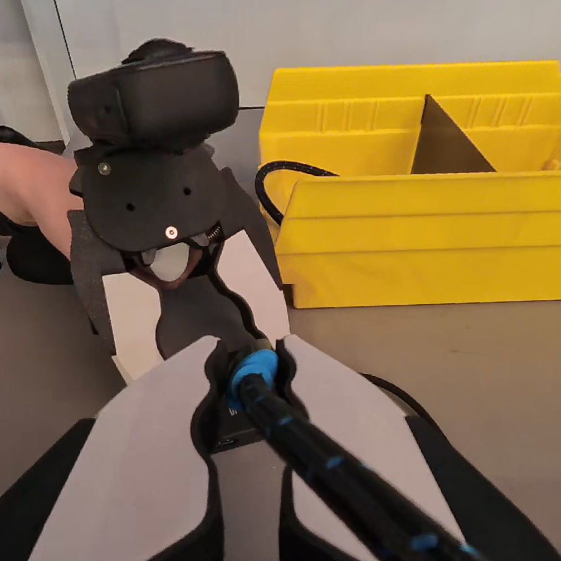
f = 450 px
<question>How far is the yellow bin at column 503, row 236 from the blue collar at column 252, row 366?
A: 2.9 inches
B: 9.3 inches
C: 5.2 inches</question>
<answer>B</answer>
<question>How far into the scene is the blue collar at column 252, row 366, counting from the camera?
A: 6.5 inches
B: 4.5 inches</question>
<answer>B</answer>
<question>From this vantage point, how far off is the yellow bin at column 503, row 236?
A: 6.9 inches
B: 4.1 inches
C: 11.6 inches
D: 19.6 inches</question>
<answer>C</answer>
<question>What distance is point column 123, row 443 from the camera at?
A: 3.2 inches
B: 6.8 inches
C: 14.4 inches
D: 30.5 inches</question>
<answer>A</answer>
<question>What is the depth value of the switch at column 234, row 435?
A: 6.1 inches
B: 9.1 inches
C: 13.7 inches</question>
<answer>B</answer>
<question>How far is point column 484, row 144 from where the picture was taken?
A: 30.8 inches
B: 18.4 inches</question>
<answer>B</answer>
